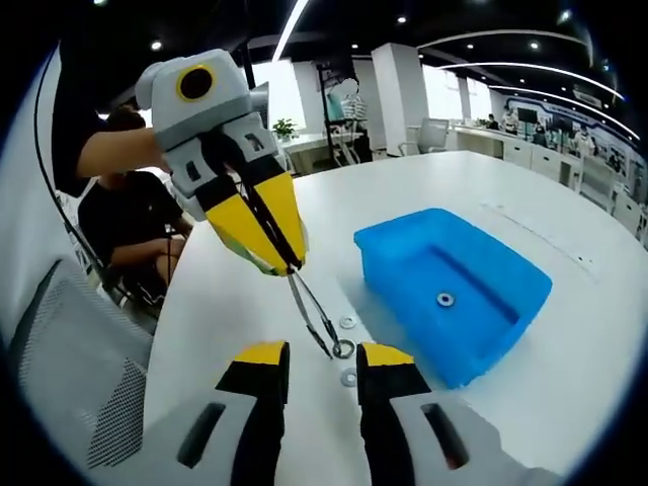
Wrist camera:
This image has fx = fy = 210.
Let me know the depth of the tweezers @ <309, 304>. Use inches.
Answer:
8.2
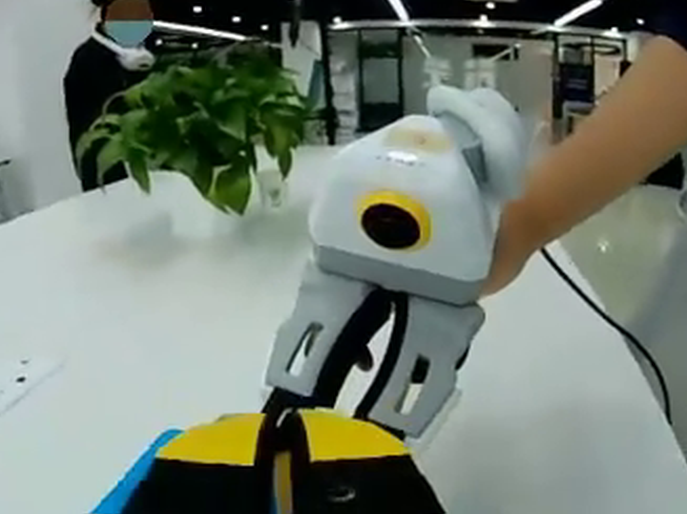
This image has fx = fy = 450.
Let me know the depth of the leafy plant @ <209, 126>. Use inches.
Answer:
24.4
